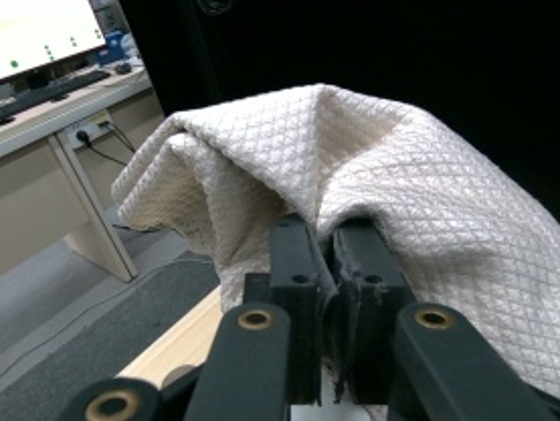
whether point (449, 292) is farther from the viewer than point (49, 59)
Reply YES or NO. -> NO
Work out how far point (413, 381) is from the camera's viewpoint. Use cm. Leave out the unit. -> 6
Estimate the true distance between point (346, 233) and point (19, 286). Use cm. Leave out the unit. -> 230
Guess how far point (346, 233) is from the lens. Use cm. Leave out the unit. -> 10
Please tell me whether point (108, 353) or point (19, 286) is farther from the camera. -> point (19, 286)
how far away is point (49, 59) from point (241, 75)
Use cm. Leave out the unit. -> 87
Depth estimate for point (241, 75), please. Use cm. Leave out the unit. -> 139
